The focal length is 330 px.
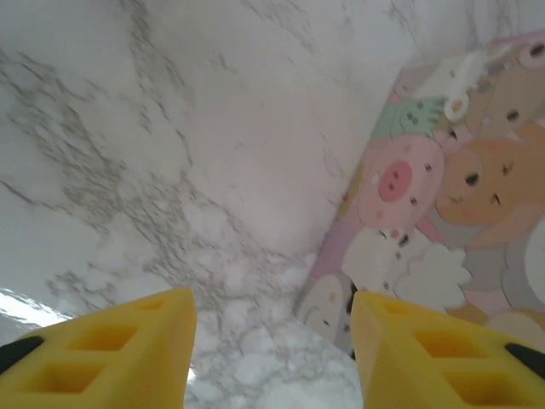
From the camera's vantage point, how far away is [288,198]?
21.6 cm

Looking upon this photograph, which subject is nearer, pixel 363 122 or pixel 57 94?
pixel 57 94

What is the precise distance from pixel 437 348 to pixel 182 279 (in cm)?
14.2

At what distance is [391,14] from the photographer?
24.2cm

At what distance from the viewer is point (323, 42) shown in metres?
0.21

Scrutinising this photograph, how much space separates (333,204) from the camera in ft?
0.79

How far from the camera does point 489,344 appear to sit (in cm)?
6.3

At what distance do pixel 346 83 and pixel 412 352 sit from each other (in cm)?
20.2

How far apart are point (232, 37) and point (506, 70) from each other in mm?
159

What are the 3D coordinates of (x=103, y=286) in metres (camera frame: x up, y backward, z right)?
(-0.041, -0.161, -0.082)

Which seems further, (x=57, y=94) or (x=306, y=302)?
(x=306, y=302)

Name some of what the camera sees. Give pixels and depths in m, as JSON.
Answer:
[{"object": "printed bag", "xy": [443, 214], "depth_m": 0.180}]

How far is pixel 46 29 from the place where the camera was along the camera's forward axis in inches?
5.26

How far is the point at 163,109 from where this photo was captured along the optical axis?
16.4cm

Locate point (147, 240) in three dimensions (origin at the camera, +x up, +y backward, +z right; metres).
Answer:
(-0.019, -0.170, -0.063)

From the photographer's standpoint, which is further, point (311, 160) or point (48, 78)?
point (311, 160)

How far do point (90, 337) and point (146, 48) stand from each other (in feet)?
0.44

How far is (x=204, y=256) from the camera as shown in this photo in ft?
0.62
